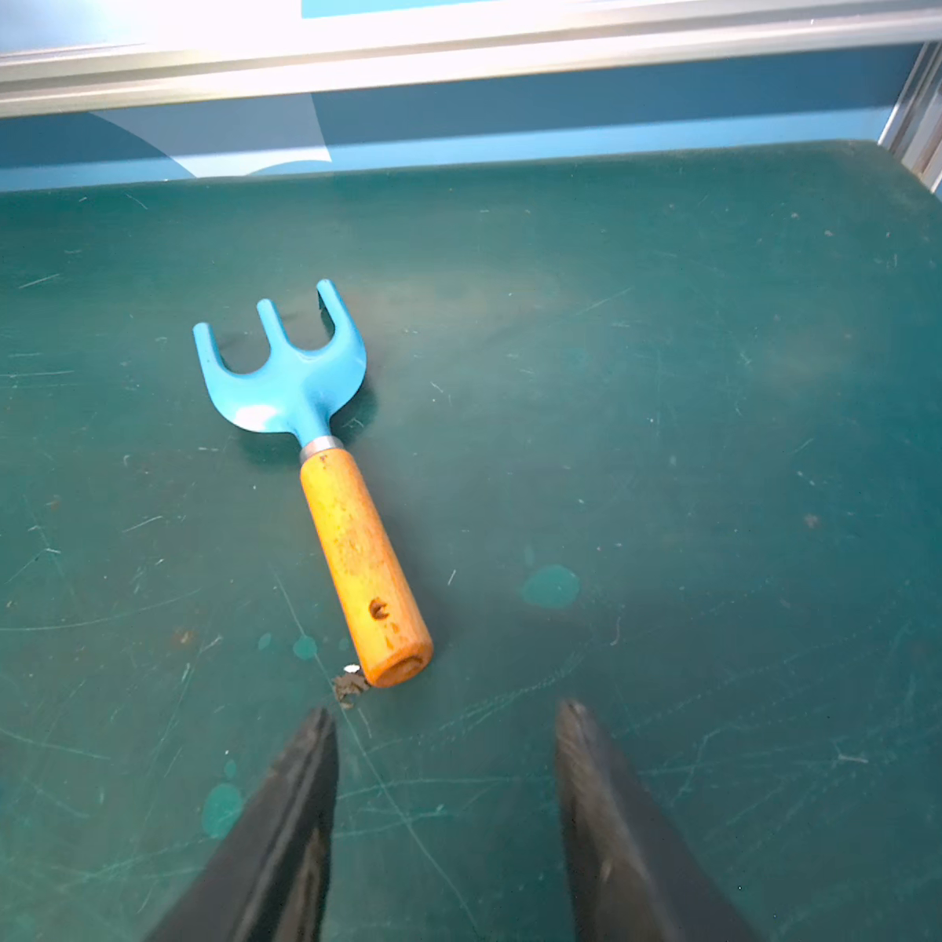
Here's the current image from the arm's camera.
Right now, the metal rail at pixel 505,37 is 35.9 centimetres from the gripper tips.
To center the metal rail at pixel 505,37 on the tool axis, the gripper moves 3.9 centimetres to the right and 14.8 centimetres up.
